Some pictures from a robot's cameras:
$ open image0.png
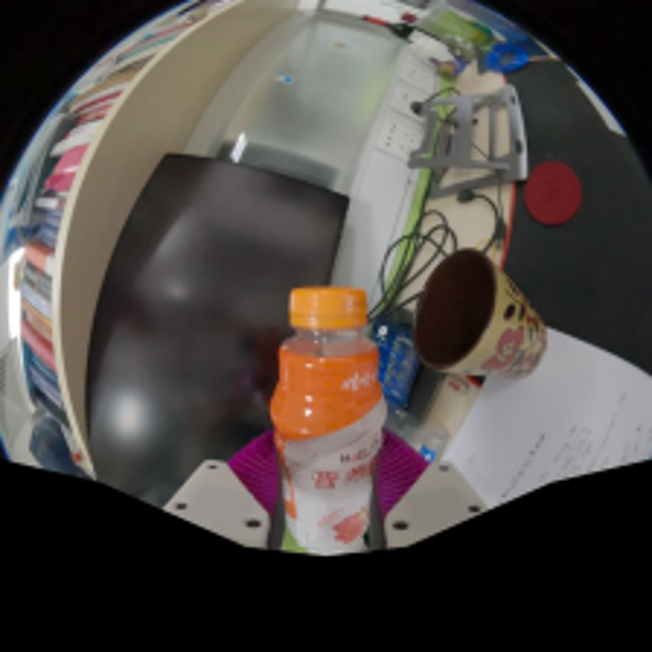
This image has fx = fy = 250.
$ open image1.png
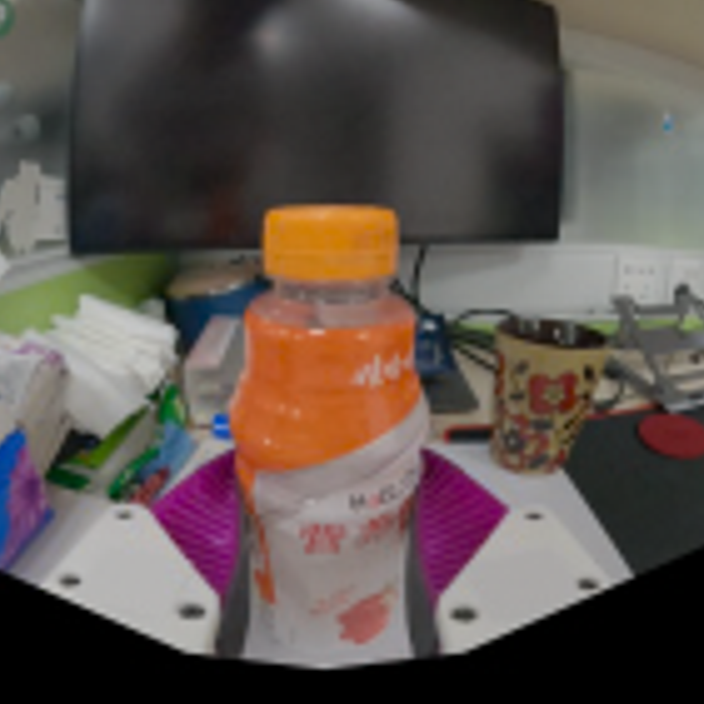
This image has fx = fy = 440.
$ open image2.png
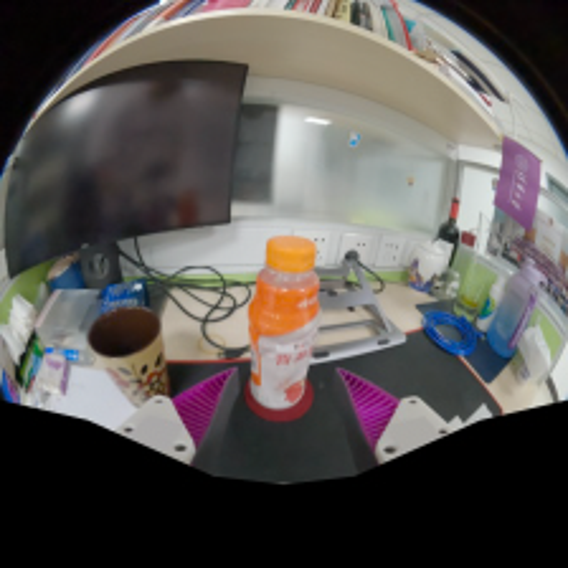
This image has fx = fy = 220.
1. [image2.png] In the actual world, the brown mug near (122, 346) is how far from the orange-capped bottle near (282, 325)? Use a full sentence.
Going straight from the brown mug near (122, 346) to the orange-capped bottle near (282, 325) covers 207mm.
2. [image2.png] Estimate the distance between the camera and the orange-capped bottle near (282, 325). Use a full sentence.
The estimated depth of the orange-capped bottle near (282, 325) from the camera is 171mm.
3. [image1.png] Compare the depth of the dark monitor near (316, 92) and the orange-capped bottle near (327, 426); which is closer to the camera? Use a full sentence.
Of the two, the dark monitor near (316, 92) and the orange-capped bottle near (327, 426), the one nearest the camera is the orange-capped bottle.
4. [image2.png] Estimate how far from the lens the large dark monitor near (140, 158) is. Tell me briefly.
The large dark monitor near (140, 158) sits 245mm from the camera.
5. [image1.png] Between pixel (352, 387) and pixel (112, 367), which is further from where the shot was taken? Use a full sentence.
Of the pair pixel (112, 367) and pixel (352, 387), the one farther out is pixel (112, 367).
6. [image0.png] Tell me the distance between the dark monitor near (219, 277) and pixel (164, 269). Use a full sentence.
A string stretched from the dark monitor near (219, 277) to pixel (164, 269) would measure 79mm.
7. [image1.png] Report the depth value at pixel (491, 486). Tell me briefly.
Pixel (491, 486) lies at roughly 292mm from the camera.
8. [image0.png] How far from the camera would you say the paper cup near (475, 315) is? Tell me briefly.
The scene depth at the paper cup near (475, 315) is 204mm.
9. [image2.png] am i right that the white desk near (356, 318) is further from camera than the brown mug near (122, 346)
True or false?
true
